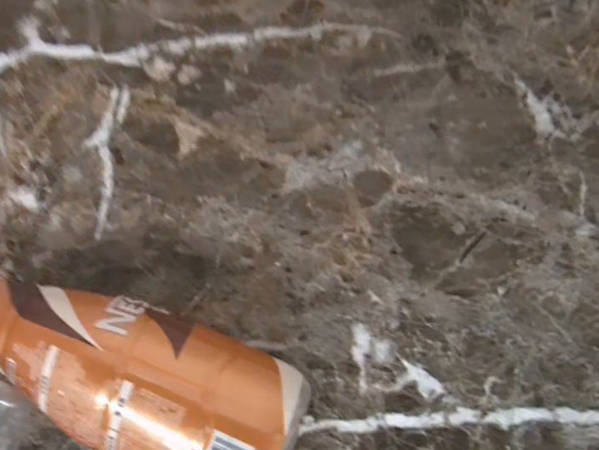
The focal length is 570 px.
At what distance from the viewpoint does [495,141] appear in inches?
11.74

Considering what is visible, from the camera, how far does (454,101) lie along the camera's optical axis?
299mm

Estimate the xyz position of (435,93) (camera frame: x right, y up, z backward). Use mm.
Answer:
(55, 52, -299)

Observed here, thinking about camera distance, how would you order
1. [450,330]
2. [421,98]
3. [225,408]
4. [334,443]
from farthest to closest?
[421,98], [450,330], [334,443], [225,408]

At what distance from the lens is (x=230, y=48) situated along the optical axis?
0.284m

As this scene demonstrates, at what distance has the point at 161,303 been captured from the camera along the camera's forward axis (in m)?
0.247

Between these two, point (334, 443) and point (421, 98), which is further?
point (421, 98)

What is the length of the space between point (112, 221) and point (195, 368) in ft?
0.307

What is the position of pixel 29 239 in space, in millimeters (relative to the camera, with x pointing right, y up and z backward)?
(-122, -4, -241)

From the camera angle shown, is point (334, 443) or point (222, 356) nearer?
point (222, 356)

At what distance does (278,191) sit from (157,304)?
7.3cm

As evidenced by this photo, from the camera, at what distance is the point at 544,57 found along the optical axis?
31.3 cm

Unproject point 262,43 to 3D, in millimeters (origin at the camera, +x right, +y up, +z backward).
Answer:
(-21, 78, -288)

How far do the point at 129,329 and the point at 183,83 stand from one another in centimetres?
12.7

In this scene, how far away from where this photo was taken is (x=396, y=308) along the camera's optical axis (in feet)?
0.882

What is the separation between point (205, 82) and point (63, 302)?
0.126 meters

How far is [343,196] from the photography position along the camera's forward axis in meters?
0.277

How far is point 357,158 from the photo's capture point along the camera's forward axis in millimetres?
283

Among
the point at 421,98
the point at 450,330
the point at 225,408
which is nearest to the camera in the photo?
the point at 225,408

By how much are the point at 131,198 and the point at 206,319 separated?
63mm

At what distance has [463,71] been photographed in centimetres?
30.4

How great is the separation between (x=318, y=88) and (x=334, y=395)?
131 millimetres

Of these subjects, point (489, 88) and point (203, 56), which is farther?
point (489, 88)
